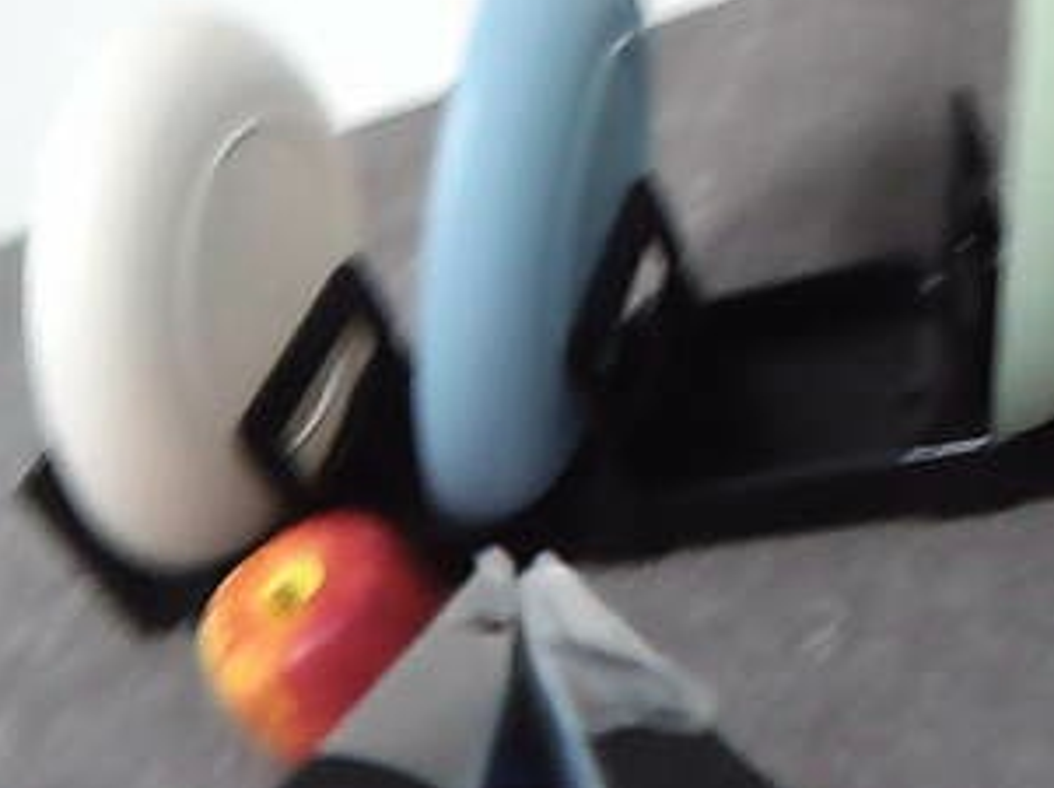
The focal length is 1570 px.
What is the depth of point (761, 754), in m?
0.407
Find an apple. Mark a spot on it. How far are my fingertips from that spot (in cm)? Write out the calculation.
Where the fingertips would meet: at (520, 607), depth ~ 13.4 cm
Apple: at (327, 604), depth ~ 44.2 cm
Ahead = object depth - fingertip depth = 44.2 - 13.4 = 30.8 cm
Right of the fingertips ~ -5.4 cm
Down from the fingertips ~ 5.9 cm
Straight-line distance = sqrt(ahead**2 + right**2 + down**2) = sqrt(30.8**2 + (-5.4)**2 + 5.9**2) = 31.8 cm
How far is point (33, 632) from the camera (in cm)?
63.6
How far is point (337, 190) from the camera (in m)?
0.596
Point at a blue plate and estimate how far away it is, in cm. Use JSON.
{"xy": [544, 131], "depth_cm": 40.8}
